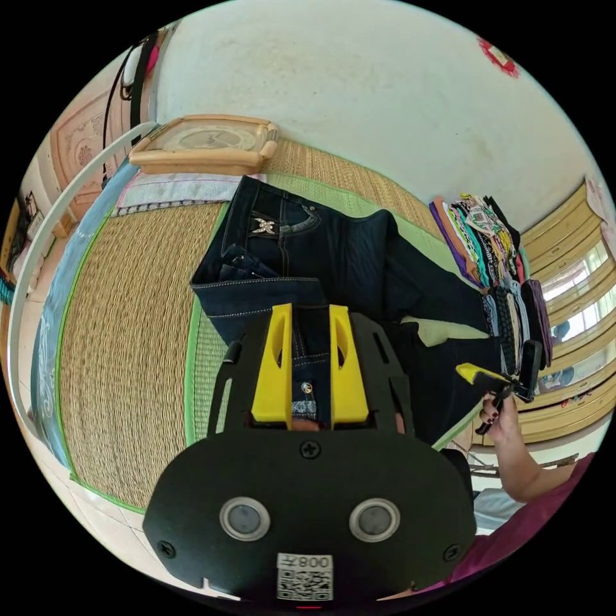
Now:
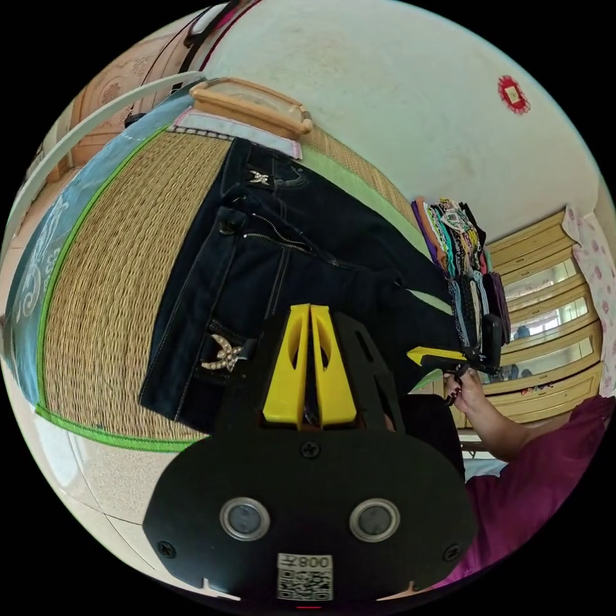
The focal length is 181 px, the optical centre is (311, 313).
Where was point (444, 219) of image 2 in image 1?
[469, 221]
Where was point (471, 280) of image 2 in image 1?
[508, 293]
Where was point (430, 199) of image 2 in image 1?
[449, 198]
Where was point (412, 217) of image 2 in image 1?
[432, 223]
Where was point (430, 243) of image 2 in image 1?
[457, 253]
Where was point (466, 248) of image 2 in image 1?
[499, 254]
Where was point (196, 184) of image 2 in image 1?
[132, 289]
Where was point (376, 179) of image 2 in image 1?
[380, 188]
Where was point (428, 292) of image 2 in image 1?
[455, 325]
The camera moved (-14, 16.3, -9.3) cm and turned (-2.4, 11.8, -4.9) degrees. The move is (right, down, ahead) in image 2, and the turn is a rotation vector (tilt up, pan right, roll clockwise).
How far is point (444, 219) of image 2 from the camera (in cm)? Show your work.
Same point in image 1: (469, 221)
Lens distortion: too large to triangulate
Estimated depth ≈ 94.4 cm
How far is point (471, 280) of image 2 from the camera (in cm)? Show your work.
Same point in image 1: (508, 293)
Lens distortion: too large to triangulate
Estimated depth ≈ 92.8 cm
